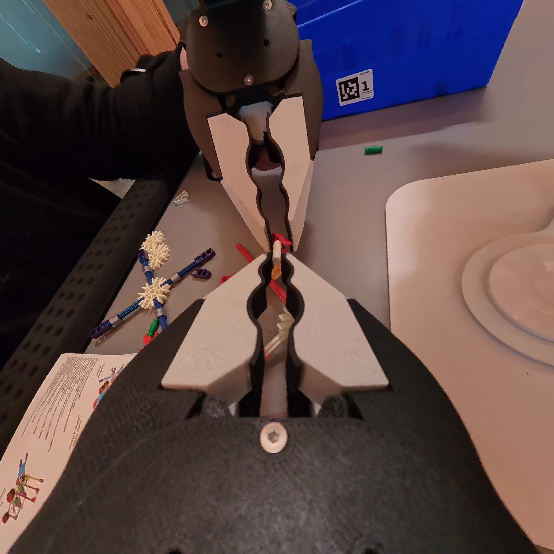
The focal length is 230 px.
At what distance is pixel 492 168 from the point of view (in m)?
0.190

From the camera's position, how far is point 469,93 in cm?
24.7

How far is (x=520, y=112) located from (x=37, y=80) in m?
0.554

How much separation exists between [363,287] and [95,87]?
45.2 centimetres

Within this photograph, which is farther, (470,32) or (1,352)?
(1,352)

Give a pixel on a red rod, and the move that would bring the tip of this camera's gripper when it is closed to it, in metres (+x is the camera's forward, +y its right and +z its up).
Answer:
(277, 289), offset (0.051, 0.000, -0.026)

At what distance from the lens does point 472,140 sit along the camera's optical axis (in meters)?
0.215

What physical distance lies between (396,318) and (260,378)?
0.104 metres

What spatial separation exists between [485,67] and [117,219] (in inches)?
18.76

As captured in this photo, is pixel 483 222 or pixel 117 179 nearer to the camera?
pixel 483 222

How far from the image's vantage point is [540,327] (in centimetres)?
12.4

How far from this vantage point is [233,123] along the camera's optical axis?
158mm

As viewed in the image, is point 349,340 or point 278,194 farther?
point 278,194

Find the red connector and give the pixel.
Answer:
[281, 237]

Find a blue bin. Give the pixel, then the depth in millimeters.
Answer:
(404, 53), 235 millimeters

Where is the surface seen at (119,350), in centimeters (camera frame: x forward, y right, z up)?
(24.2, -16.4, -7.7)

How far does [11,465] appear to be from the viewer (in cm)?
18.7

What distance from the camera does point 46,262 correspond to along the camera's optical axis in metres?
0.313

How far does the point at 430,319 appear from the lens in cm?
15.2

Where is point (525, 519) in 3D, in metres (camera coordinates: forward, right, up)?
(0.100, 0.107, -0.104)
